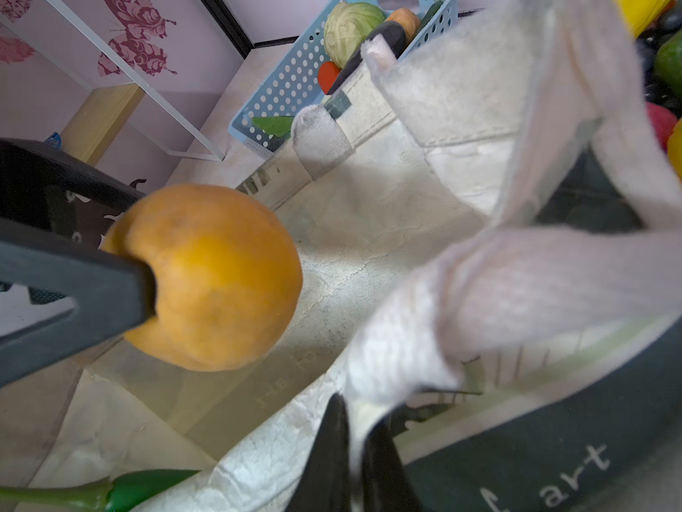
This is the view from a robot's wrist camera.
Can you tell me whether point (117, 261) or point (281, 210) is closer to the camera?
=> Looking at point (117, 261) and point (281, 210), what sits nearer the lens is point (117, 261).
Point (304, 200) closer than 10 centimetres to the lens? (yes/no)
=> No.
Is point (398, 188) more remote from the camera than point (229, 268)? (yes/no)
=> Yes.
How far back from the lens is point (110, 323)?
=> The camera sees point (110, 323) at a depth of 8.2 centimetres.
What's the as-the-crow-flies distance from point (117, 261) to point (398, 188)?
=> The direct distance between point (117, 261) and point (398, 188) works out to 14.5 centimetres.
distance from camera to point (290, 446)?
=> Point (290, 446) has a depth from the camera of 11.4 centimetres.
